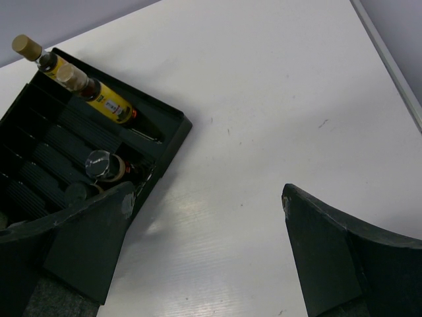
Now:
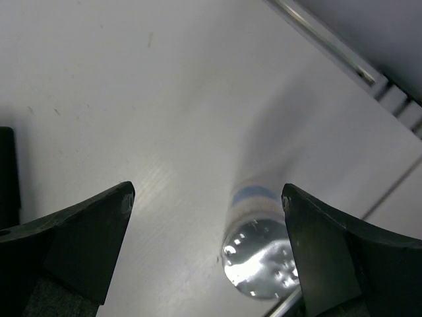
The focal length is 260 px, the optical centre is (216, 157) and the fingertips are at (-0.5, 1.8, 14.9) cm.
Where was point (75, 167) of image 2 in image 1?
[216, 174]
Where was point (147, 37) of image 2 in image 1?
[322, 121]
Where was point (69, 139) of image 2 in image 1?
[225, 153]
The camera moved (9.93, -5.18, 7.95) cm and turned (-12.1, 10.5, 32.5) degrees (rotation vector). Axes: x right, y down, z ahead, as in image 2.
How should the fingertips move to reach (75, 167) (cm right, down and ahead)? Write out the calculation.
Same point in image 1: (216, 174)
Lens distortion: small
With the camera's turn undone = (216, 174) rotated by (12.1, -10.5, -32.5) degrees = (164, 132)
Shift in x = 164 - 75 = 89 px
Pixels from centre = 164 - 216 = -52 px
Depth = (focal length · move right - pixels from centre · move ahead) / shift = (260 · 9.93 - (-52) · 7.95) / 89 = (2581.8 - (-413.4)) / 89 = 2995.2 / 89 = 33.7 cm
Right of the camera ≈ -18.5 cm
Down from the camera ≈ 1.3 cm
From the fingertips = (right, down, depth) - fingertips = (-18.5, 1.3, 33.7) - (-0.5, 1.8, 14.9) = (-18.0, -0.5, 18.8) cm
Between the fingers? no
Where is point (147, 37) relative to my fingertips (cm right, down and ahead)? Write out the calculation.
Same point in image 1: (322, 121)
Lens distortion: small
With the camera's turn undone = (322, 121) rotated by (12.1, -10.5, -32.5) degrees = (226, 28)
Shift in x = 226 - 147 = 79 px
Pixels from centre = 226 - 216 = 10 px
Depth = (focal length · move right - pixels from centre · move ahead) / shift = (260 · 9.93 - 10 · 7.95) / 79 = (2581.8 - 79.5) / 79 = 2502.3 / 79 = 31.7 cm
Right of the camera ≈ -8.5 cm
Down from the camera ≈ -14.7 cm
From the fingertips = (right, down, depth) - fingertips = (-8.5, -14.7, 31.7) - (-0.5, 1.8, 14.9) = (-8.0, -16.5, 16.8) cm
Between the fingers? no
